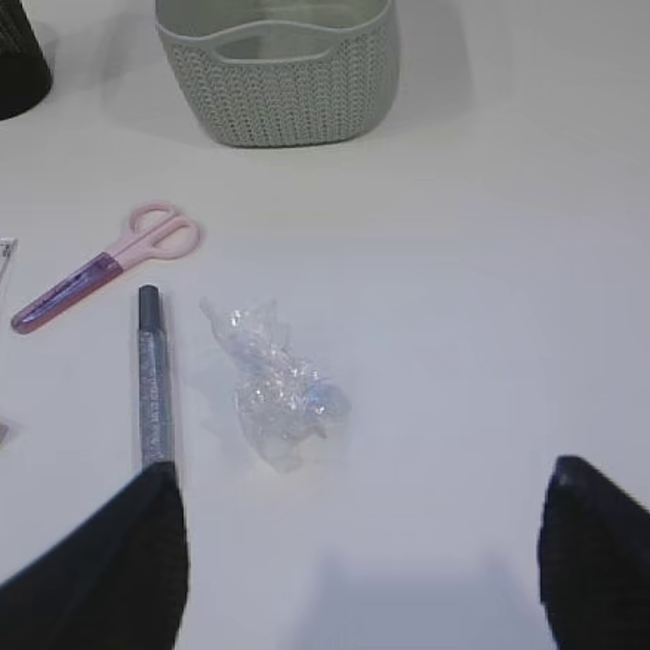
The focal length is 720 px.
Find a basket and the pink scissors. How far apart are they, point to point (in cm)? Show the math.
Basket: at (273, 73), depth ~ 45.0 cm
Pink scissors: at (138, 245), depth ~ 45.3 cm
Gap in the image plane ~ 13.5 cm
Depth gap = 45.3 - 45.0 = 0.3 cm
Total distance = sqrt(gap in the image plane**2 + depth gap**2) = sqrt(13.5**2 + 0.3**2) = 13.5 cm
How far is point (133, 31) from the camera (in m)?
0.609
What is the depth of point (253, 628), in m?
0.319
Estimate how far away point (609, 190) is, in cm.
47.5
